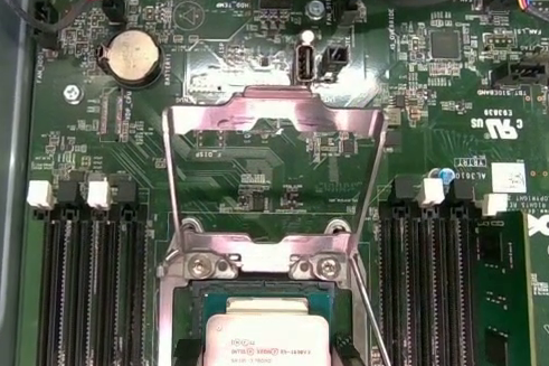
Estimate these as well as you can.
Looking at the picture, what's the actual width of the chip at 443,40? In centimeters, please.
1.2 centimeters
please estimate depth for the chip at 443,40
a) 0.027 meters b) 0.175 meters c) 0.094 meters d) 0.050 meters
b
